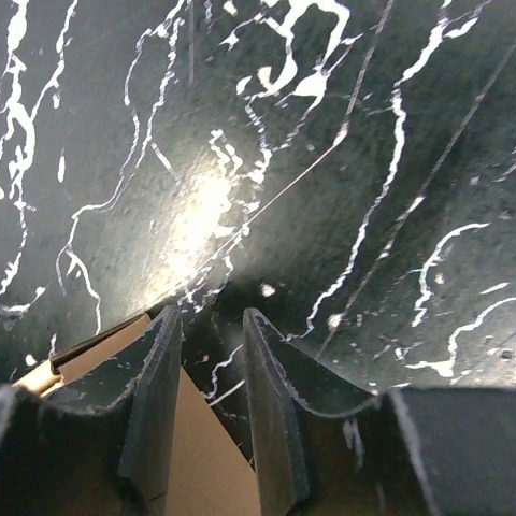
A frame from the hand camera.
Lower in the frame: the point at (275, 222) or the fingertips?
the fingertips
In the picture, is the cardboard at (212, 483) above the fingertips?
no
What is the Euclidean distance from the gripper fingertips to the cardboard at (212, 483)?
6 cm
